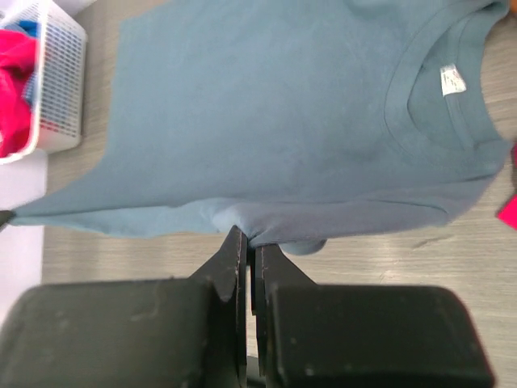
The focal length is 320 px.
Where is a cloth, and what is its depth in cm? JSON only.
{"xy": [17, 46], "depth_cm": 58.1}
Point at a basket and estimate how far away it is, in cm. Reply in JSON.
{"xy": [61, 38], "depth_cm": 64.3}
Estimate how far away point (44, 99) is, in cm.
59.8
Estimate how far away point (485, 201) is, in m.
0.299
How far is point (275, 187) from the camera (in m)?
0.402
